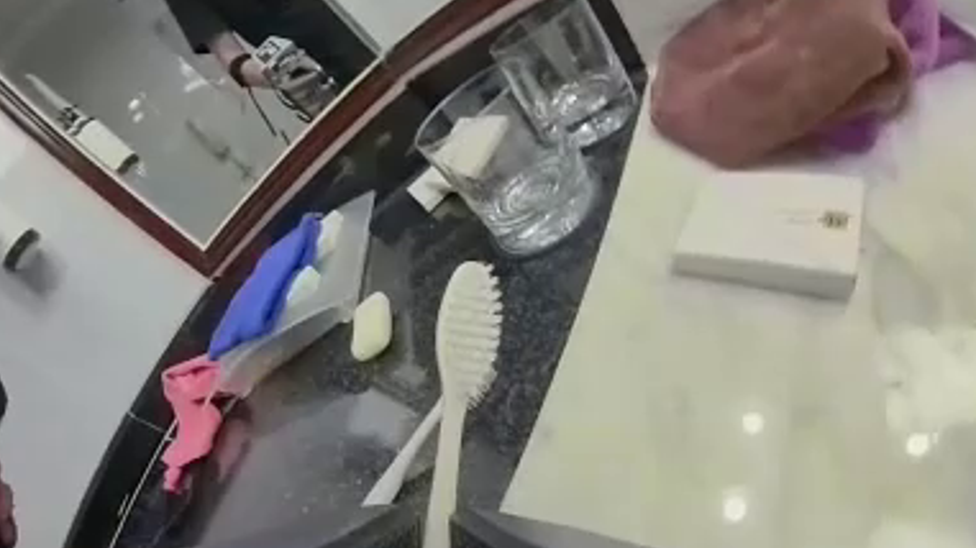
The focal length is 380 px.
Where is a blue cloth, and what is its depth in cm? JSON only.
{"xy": [257, 306], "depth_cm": 33.8}
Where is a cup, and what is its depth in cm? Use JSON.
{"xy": [513, 165], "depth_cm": 20.0}
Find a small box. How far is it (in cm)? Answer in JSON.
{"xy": [756, 229], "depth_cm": 12.4}
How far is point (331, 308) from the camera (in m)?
0.313
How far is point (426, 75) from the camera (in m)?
0.372
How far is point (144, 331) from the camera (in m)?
0.471
